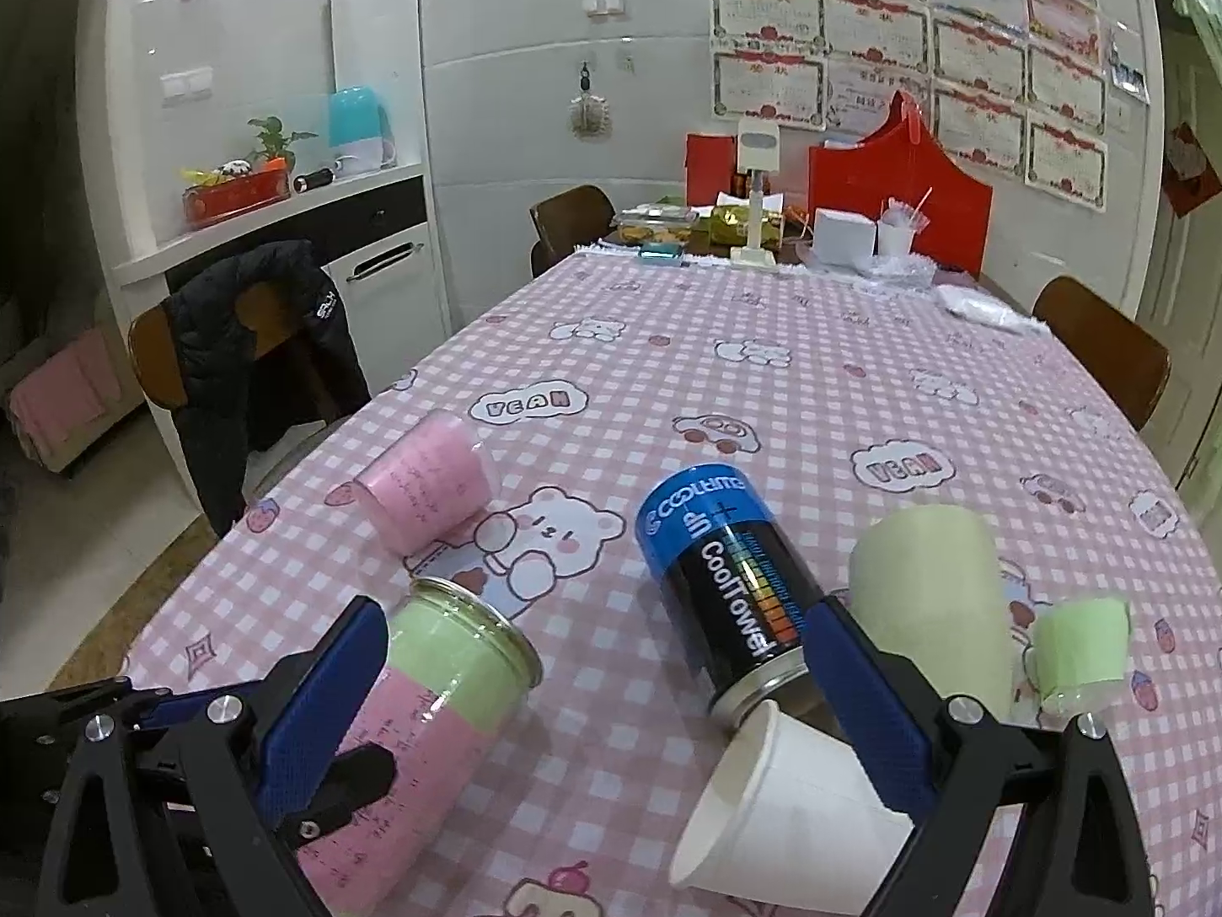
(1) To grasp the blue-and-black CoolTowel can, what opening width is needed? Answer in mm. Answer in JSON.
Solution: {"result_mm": 59}
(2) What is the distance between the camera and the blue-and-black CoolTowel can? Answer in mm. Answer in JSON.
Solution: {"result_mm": 188}
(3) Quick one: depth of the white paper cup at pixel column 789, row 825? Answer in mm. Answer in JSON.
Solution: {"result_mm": 111}
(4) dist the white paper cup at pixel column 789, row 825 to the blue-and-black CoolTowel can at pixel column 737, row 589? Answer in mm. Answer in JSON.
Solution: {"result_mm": 93}
